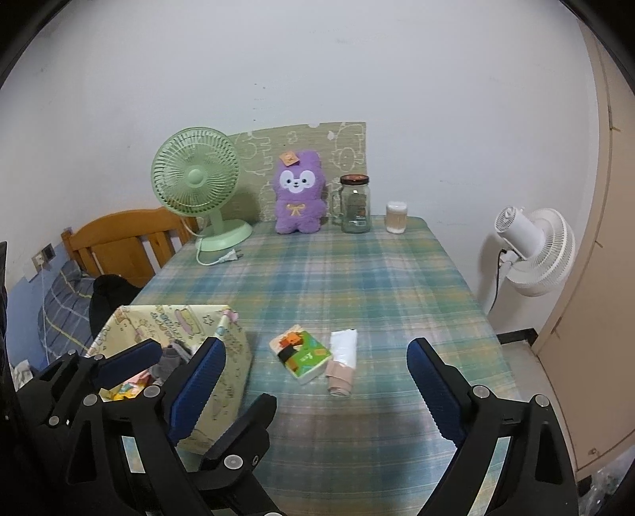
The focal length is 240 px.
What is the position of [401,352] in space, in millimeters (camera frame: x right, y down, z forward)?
(116, 106, 303)

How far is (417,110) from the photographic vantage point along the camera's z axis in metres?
0.511

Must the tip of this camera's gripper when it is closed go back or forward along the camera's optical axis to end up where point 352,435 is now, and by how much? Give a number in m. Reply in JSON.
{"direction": "forward", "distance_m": 0.088}

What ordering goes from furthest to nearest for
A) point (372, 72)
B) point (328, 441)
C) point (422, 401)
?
1. point (372, 72)
2. point (422, 401)
3. point (328, 441)

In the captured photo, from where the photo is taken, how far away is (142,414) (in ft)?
0.177

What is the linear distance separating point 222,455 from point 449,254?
2.788ft

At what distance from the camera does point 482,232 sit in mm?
685

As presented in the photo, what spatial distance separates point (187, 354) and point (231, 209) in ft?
1.882

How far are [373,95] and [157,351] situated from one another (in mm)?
688

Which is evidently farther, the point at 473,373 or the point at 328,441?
the point at 473,373

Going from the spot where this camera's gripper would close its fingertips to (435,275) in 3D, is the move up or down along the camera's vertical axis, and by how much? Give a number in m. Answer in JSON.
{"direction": "up", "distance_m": 0.032}

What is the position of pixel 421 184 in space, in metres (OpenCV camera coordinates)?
(0.308, -0.258, 0.630)

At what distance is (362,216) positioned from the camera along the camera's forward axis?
1.919ft

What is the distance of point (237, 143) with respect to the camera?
23.69 inches

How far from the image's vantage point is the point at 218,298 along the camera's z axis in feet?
1.428

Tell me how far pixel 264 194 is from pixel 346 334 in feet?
1.719

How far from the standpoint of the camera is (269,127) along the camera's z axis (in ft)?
1.883

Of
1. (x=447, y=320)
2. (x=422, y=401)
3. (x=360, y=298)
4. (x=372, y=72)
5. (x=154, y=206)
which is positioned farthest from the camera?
(x=154, y=206)

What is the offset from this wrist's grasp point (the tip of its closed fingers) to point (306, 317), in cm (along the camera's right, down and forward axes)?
(-1.6, 3.3, 24.7)

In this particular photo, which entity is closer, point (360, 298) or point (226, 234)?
point (360, 298)

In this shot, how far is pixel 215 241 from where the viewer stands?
0.609 metres

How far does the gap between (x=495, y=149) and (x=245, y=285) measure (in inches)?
31.55

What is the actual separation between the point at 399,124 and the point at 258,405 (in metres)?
0.688

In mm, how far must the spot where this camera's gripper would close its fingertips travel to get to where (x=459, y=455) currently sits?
95

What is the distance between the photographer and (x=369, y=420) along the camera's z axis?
22.9 centimetres

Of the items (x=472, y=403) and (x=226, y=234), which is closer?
(x=472, y=403)

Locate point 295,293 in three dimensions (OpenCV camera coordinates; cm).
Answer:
(-3.5, 3.6, 42.9)
